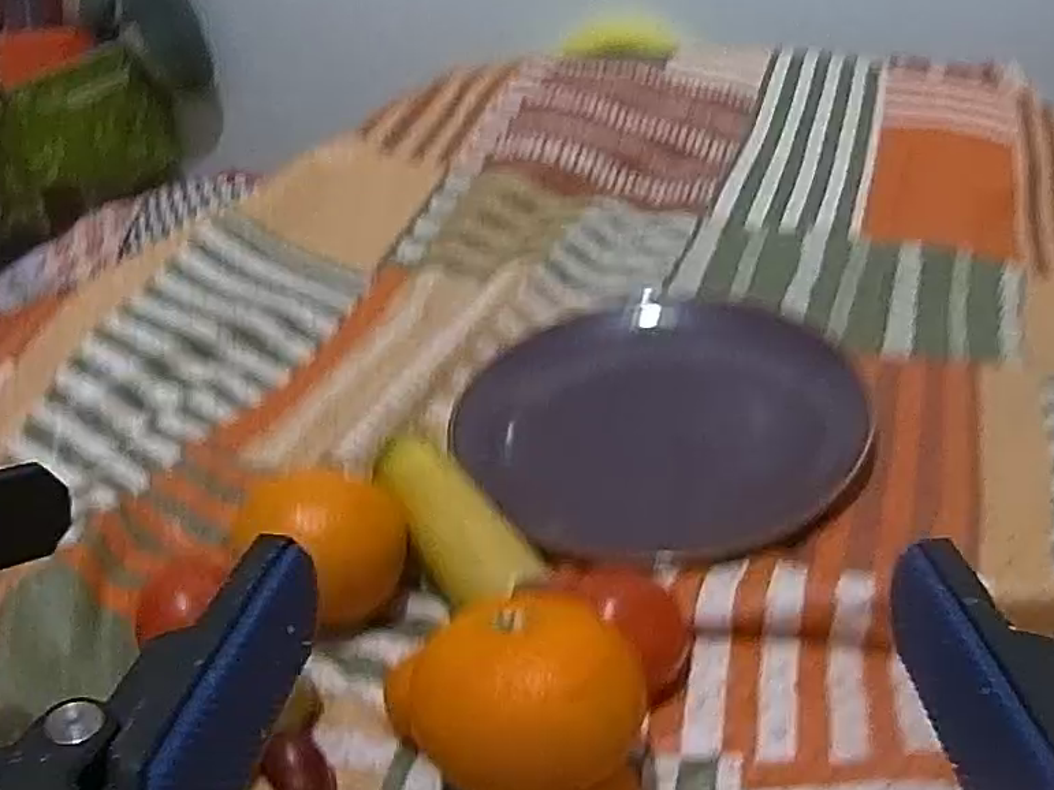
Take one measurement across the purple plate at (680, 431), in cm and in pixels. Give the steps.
Real span ≈ 19.2 cm
Edge pixels: (450, 426), (871, 433)
Span in pixels = √((871 - 450)² + (433 - 426)²) = 421 px
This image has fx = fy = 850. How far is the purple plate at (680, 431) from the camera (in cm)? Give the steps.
Depth = focal length × real span / span in pixels = 850 × 19.2 / 421 = 38.8 cm
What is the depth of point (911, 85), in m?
0.707
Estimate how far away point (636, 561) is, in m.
0.309
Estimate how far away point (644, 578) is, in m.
0.267
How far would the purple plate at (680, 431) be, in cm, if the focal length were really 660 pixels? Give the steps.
Depth = focal length × real span / span in pixels = 660 × 19.2 / 421 = 30.1 cm
